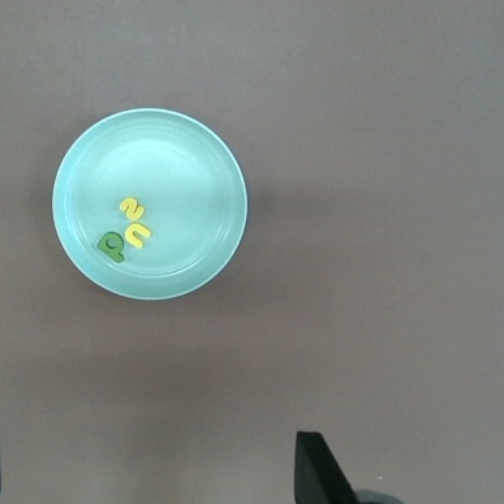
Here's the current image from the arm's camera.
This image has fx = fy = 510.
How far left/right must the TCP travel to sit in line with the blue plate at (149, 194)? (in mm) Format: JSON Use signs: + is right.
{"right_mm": -24}
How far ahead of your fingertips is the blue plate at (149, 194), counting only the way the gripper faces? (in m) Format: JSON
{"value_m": 0.381}
